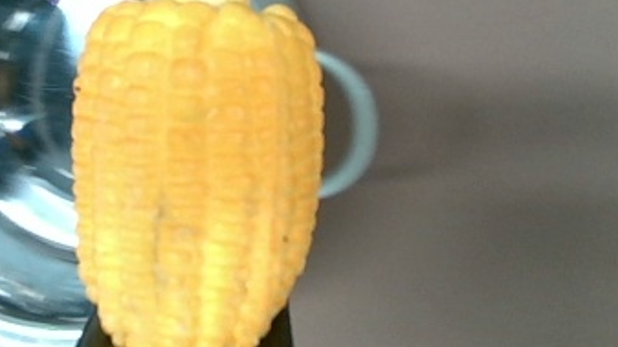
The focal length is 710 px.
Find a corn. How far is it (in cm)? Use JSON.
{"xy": [198, 100], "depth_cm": 12.8}
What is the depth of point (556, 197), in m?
0.426
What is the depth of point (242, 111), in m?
0.129
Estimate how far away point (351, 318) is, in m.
0.456
